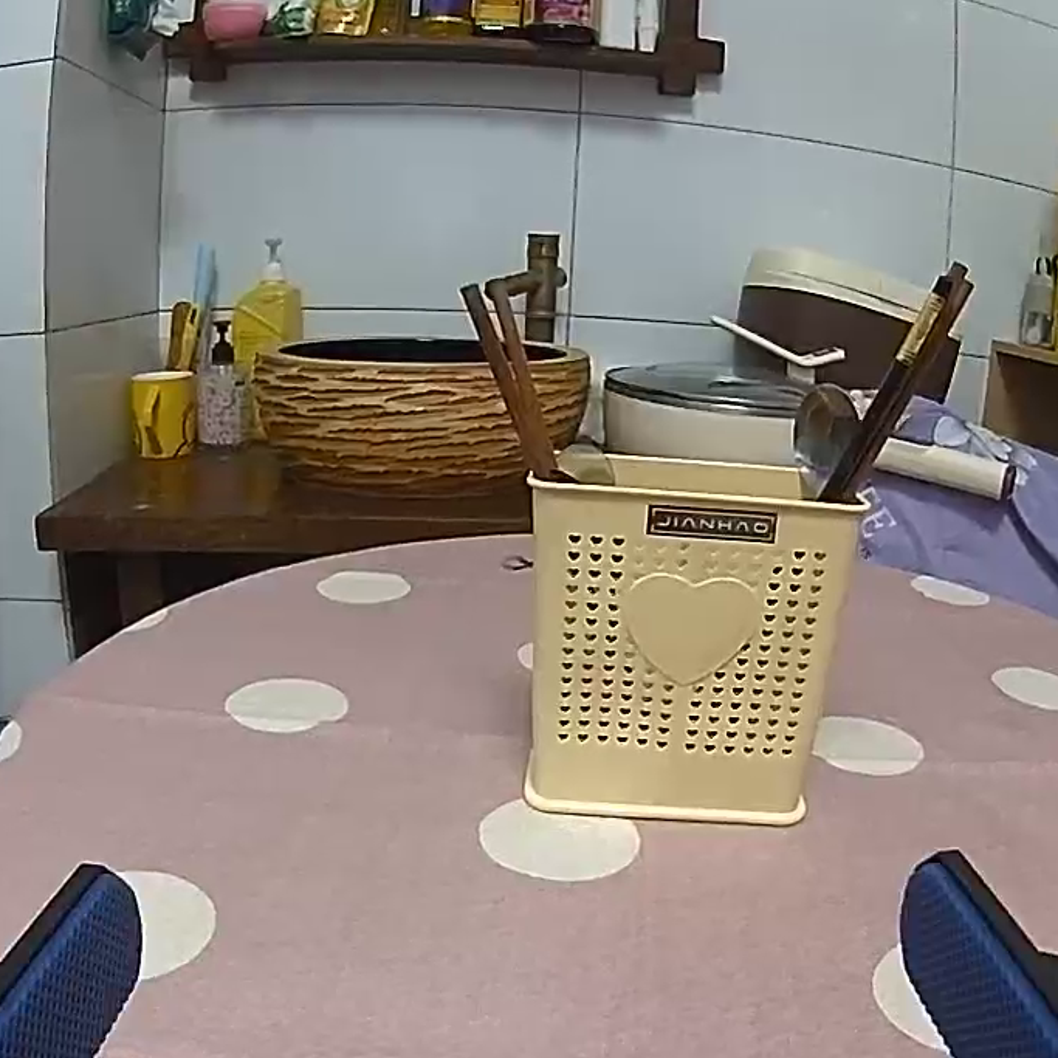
Prompt: To get the cream plastic utensil holder at column 693, row 589 more centred, should the arm rotate the camera a bit left?
Response: No

Prompt: Which side of the image has the cream plastic utensil holder at column 693, row 589 in it, left or right?
Response: Right

